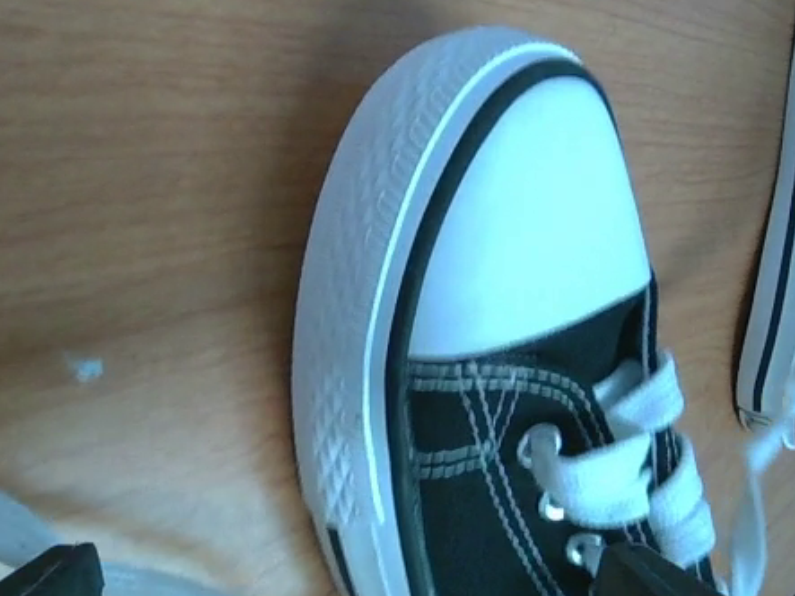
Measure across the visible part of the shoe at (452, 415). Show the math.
True size ~ 8.0 cm
Edge pixels: (299, 452), (672, 362)
Size in the image = sqrt((672 - 299)**2 + (452 - 362)**2) = 384 px
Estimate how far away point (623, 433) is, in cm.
13.9
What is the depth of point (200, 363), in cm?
13.2
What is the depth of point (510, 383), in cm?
12.9
